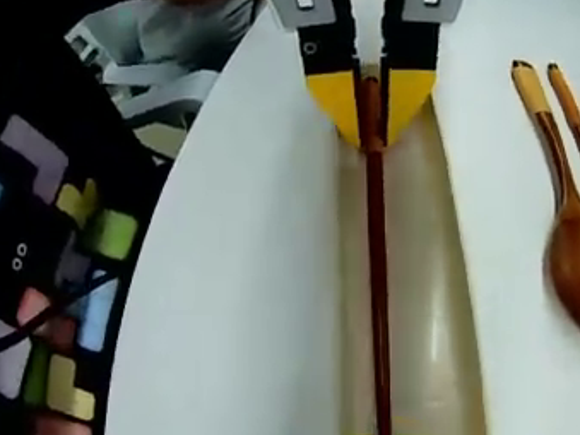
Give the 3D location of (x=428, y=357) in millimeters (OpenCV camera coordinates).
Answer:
(54, 55, 127)

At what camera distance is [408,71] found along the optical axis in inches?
5.47

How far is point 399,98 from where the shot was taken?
149 millimetres

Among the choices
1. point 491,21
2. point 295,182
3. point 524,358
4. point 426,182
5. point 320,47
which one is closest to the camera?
point 524,358

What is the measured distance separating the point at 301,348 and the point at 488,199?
0.365 feet

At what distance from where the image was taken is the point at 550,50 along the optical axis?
0.647 ft

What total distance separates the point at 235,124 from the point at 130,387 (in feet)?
0.558

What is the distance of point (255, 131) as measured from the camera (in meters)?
0.225

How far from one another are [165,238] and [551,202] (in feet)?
0.687

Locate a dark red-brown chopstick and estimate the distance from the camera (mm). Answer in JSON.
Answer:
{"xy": [375, 278], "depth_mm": 140}

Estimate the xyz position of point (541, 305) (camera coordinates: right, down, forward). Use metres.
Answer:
(0.104, 0.035, 0.120)

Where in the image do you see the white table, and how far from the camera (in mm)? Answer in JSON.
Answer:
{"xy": [238, 259], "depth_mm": 180}

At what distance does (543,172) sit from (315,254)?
124mm

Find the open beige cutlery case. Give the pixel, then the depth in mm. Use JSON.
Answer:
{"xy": [442, 295], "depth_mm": 138}

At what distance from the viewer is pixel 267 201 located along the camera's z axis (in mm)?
192

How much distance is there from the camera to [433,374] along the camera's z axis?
0.123 metres

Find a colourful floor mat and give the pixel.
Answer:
[60,326]

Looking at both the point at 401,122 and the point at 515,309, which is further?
the point at 401,122

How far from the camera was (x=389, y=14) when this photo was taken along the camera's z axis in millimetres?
129

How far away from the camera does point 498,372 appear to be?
11.4 centimetres

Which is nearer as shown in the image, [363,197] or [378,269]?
[378,269]
